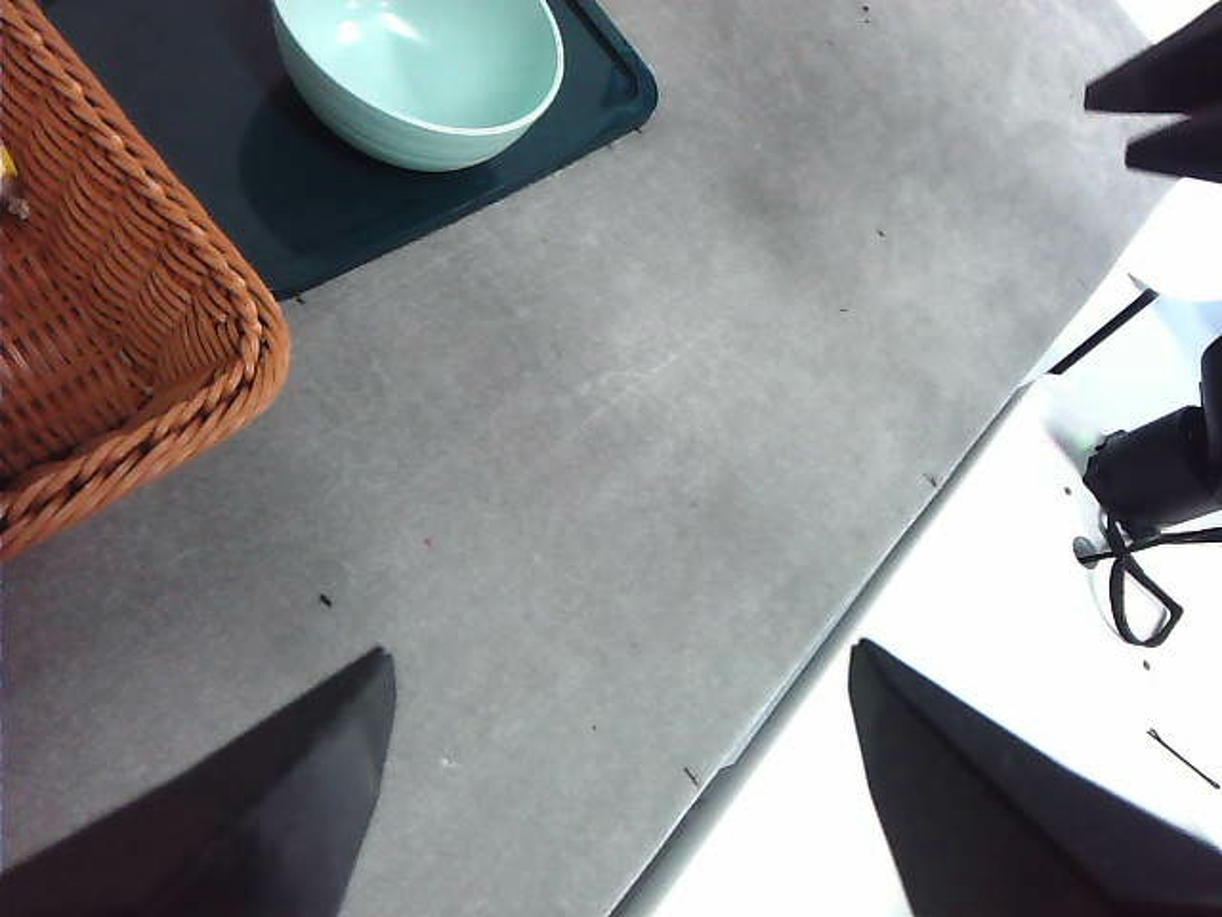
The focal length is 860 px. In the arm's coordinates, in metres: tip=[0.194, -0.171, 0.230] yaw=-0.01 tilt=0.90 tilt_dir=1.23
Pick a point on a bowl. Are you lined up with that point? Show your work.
Bowl: at (422, 79)
Spot straight below the gripper: (394, 812)
Error right in the image ≈ -0.027 m (measured in the arm's xy plane; from this camera angle, the point appears right of the landing spot)
Error up in the image ≈ 0.322 m
Image right, in the arm's axes = (cos(yaw), sin(yaw)) = (cos(-0.01), sin(-0.01)) = (1.000, -0.010)
Image up, in the arm's axes = (-sin(yaw), cos(yaw)) = (0.010, 1.000)
Move = error right × image right + error up × image up = -0.027 × (1.000, -0.010) + 0.322 × (0.010, 1.000) = (-0.024, 0.322) m
Target = tip + move = (0.194, -0.171) + (-0.024, 0.322) = (0.170, 0.151) m
Distance to move = √((-0.024)² + 0.322²) = 0.323 m
Lined up (within 0.02 m)? 0.323 ≥ 0.02, so no
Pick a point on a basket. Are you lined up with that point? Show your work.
Basket: at (113, 344)
Spot straight below the gripper: (394, 812)
Error right in the image ≈ -0.116 m
Error up in the image ≈ 0.145 m
Image right, in the arm's axes = (cos(yaw), sin(yaw)) = (cos(-0.01), sin(-0.01)) = (1.000, -0.010)
Image up, in the arm's axes = (-sin(yaw), cos(yaw)) = (0.010, 1.000)
Move = error right × image right + error up × image up = -0.116 × (1.000, -0.010) + 0.145 × (0.010, 1.000) = (-0.115, 0.146) m
Target = tip + move = (0.194, -0.171) + (-0.115, 0.146) = (0.079, -0.025) m
Distance to move = √((-0.115)² + 0.146²) = 0.186 m
Lined up (within 0.02 m)? 0.186 ≥ 0.02, so no
